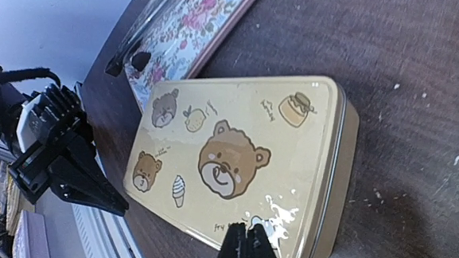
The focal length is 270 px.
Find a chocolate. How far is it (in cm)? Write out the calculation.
Location: (141, 60)
Edges: (134, 68), (146, 52)
Span in pixels = √((146 - 134)² + (68 - 52)²) = 20 px
Physical span ≈ 3.1 cm
Distance from the camera = focal length × physical span / span in pixels = 270 × 3.1 / 20 = 41.9 cm
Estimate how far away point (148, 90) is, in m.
0.361
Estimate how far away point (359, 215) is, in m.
0.150
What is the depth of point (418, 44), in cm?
16.7
